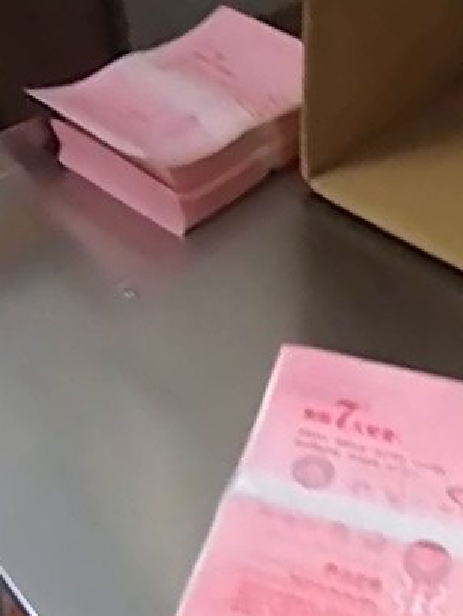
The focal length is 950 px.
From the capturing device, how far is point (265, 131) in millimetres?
592

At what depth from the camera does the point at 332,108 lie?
60.5 cm

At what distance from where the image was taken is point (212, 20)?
67.1cm

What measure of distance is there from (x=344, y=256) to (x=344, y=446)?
231 mm

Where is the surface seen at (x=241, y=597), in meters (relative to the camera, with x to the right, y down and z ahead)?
(0.004, 0.120, 0.396)

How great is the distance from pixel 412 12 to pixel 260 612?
39.3cm

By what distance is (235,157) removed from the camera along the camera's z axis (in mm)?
592

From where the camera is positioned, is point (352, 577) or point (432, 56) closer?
point (352, 577)

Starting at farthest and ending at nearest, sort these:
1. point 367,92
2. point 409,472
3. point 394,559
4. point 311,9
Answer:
point 367,92
point 311,9
point 409,472
point 394,559

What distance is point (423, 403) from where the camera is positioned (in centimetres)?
45.7

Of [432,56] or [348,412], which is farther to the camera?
[432,56]

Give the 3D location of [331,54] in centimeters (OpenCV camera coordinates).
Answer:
(6.0, -15.2, 57.2)

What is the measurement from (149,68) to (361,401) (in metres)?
0.302

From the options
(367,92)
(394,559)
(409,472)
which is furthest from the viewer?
(367,92)

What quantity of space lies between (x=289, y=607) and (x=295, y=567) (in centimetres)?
1.9

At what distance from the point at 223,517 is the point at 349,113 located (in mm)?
310

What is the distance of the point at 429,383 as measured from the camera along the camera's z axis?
0.458m

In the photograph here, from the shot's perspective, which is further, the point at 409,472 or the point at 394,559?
the point at 409,472

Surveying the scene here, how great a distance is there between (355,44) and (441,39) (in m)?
0.087

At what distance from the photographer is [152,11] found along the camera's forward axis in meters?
1.209

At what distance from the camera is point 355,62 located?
23.37 inches

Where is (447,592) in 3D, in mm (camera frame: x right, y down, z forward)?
(88, 116, 393)

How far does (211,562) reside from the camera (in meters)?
0.406
